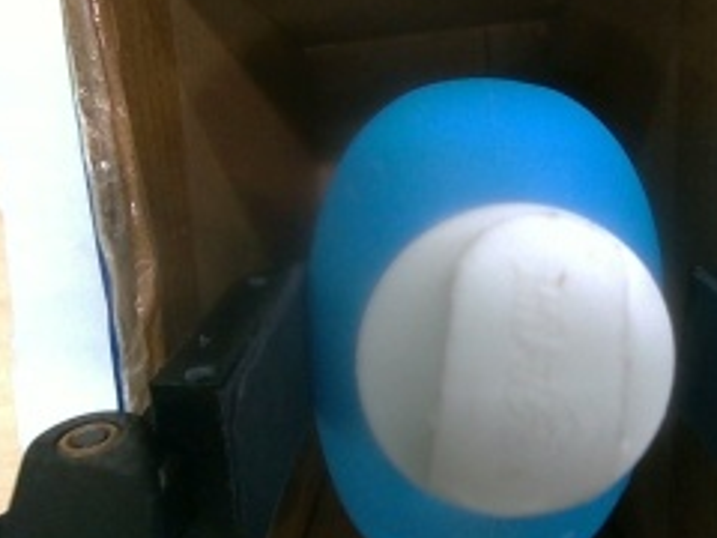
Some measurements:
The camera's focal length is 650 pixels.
From the camera's viewpoint, the farther of the spot at pixel (521,7) and the spot at pixel (22,85) is the spot at pixel (22,85).
By my estimate, the spot at pixel (159,130) is 111 mm from the camera.
In this image, the spot at pixel (542,31) is behind the spot at pixel (569,407) by roughly 167 mm.
The spot at pixel (46,40) appears at a camera distance of 273 mm.
The direct distance between the spot at pixel (521,7) and the spot at pixel (569,407) works out to 176 mm.
The spot at pixel (147,366) is at a depth of 103 mm.
